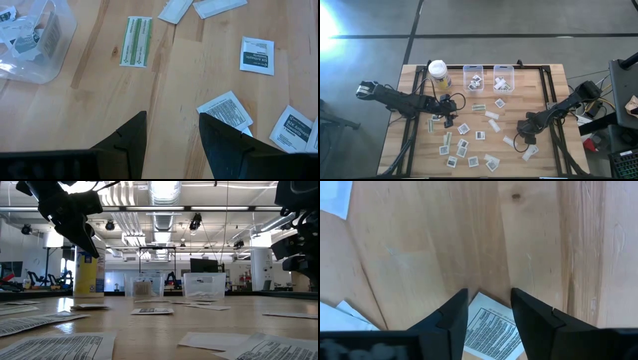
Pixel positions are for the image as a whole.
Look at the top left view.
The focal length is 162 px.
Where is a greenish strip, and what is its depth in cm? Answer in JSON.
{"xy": [136, 34], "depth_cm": 25.2}
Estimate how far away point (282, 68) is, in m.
0.235
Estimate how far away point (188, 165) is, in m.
0.196
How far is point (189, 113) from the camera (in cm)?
21.5
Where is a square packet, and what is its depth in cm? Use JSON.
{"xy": [226, 109], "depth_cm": 21.3}
